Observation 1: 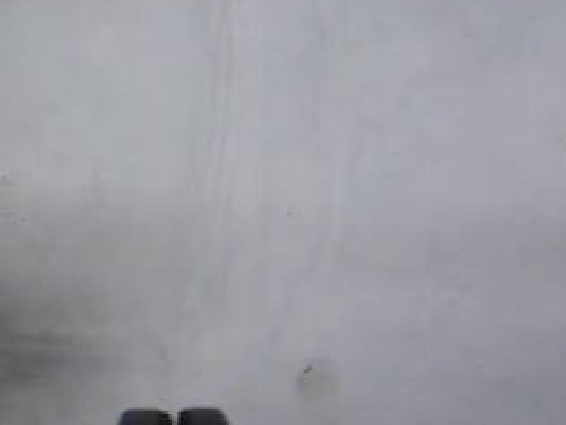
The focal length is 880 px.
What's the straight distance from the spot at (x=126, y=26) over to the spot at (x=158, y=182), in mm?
about 67 millimeters
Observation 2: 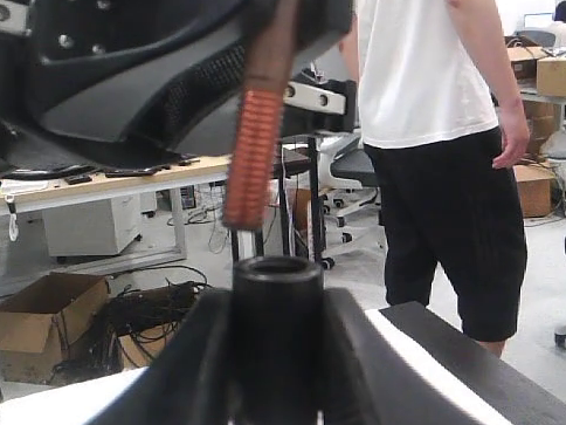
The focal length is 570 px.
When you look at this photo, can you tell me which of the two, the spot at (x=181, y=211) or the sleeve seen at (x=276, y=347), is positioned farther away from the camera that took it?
the spot at (x=181, y=211)
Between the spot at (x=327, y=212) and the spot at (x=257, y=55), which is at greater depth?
the spot at (x=327, y=212)
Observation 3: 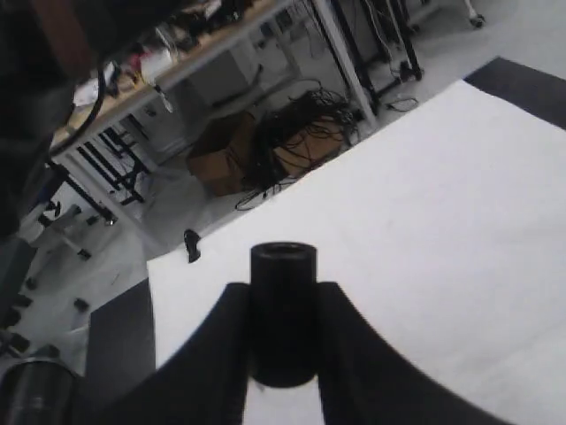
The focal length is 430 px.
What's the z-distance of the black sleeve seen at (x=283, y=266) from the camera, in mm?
about 103 millimeters
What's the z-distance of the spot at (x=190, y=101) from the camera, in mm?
about 3297 millimeters
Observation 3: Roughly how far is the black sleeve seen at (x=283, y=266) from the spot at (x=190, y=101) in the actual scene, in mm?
about 3347 millimeters
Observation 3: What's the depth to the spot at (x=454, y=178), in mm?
about 549 millimeters
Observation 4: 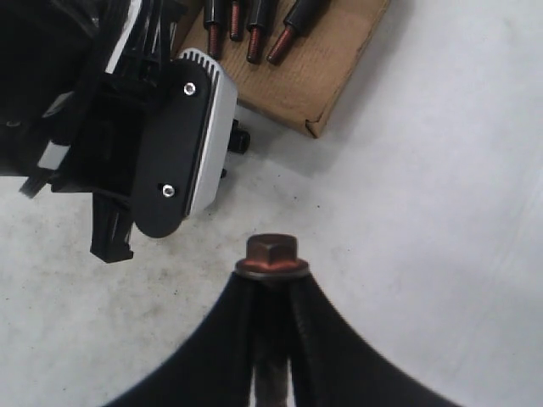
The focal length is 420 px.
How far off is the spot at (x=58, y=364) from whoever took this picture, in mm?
about 338 millimeters
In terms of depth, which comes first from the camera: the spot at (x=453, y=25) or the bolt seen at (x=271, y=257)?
the bolt seen at (x=271, y=257)
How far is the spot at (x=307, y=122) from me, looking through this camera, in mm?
about 281 millimeters
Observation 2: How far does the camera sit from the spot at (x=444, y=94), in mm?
about 1135 millimeters
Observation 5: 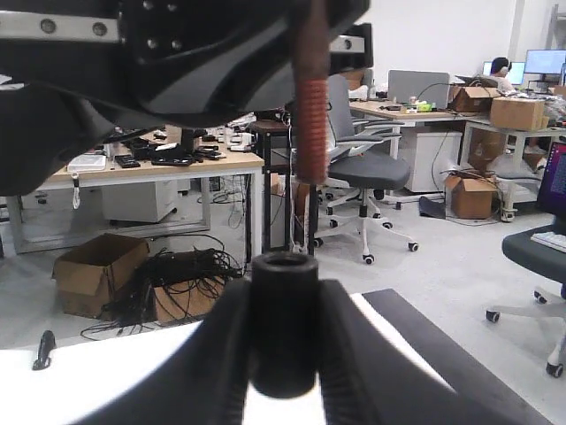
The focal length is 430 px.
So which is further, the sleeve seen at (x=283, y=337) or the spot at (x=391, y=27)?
the spot at (x=391, y=27)
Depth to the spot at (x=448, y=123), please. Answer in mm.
about 3377 millimeters
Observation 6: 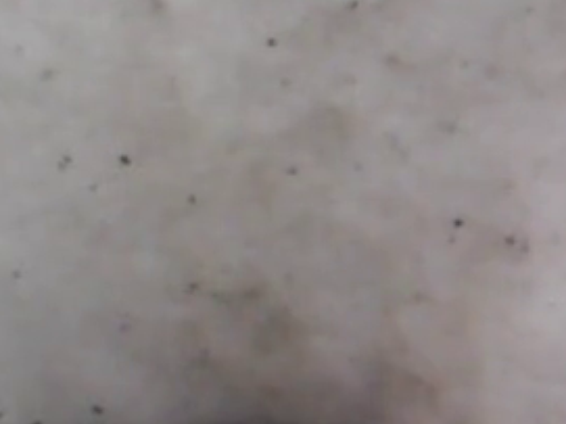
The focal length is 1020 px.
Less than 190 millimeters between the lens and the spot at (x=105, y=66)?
yes
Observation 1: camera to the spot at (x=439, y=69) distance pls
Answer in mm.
about 354 millimeters
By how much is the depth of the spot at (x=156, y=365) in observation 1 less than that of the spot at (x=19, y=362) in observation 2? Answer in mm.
1631 millimeters
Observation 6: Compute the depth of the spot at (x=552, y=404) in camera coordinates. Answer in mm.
about 128 millimeters
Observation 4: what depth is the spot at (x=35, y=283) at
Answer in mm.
about 358 millimeters
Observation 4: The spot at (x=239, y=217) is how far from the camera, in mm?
about 322 millimeters
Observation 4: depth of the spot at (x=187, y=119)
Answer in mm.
about 177 millimeters
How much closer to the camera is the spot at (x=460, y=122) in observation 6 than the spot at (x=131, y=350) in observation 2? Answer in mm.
1750 millimeters
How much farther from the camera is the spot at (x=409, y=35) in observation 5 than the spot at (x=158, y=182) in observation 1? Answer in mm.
4094 millimeters
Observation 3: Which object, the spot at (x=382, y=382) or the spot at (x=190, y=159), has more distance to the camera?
the spot at (x=190, y=159)
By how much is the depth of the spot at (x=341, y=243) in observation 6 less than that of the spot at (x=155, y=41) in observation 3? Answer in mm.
1725 millimeters
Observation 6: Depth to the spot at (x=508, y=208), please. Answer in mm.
about 125 millimeters
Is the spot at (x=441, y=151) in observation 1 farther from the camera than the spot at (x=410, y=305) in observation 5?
no
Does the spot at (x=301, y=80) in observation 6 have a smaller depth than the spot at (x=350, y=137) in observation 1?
yes
